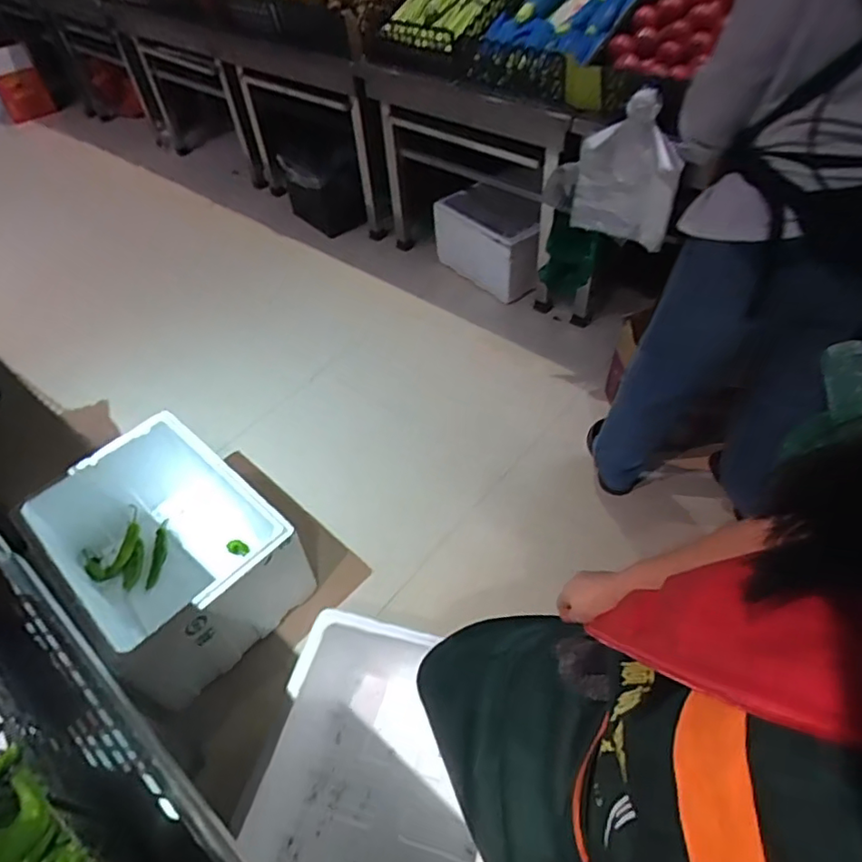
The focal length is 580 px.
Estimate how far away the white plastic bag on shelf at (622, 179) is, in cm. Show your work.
Endpoints: (648, 86), (600, 233)
True size ≈ 42.9 cm
Apparent size = √((648 − 600)² + (233 − 86)²) = 155 px
Depth = focal length × true size / apparent size = 580 × 42.9 / 155 = 160.5 cm
